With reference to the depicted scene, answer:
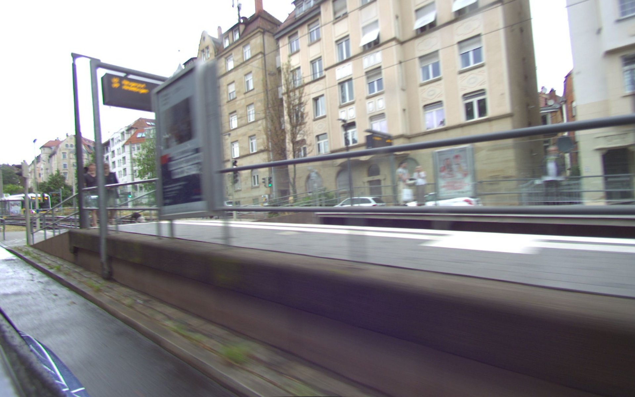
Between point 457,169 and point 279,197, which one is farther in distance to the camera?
point 457,169

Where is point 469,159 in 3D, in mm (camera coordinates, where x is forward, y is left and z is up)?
(12044, -5723, 1339)

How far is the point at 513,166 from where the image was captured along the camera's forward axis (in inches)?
750

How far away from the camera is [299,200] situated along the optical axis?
116 inches

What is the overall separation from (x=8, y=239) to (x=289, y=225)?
16.4m

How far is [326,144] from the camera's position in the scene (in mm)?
2734

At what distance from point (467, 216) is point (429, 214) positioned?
47.8 inches

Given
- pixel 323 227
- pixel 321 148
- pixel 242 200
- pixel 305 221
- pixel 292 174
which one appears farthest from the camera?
pixel 305 221

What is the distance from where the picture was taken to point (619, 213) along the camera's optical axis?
7.79 m

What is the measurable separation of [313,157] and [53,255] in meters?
9.19

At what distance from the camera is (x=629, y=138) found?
51.7 feet

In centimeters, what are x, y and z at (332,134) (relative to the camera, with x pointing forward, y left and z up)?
(2671, -161, 498)

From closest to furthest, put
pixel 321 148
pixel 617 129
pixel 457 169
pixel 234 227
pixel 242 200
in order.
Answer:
pixel 321 148 → pixel 242 200 → pixel 234 227 → pixel 457 169 → pixel 617 129

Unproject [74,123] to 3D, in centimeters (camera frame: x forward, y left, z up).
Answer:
(760, 549, 164)

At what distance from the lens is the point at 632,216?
25.1ft

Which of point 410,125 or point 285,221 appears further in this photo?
point 410,125

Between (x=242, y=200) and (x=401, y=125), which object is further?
(x=401, y=125)

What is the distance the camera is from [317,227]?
4.66m

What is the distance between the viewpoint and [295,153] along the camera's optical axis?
296 centimetres

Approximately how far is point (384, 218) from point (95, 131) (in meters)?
9.78

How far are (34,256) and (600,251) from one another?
11643 mm

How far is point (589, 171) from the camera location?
32.4ft

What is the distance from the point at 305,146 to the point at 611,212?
347 inches
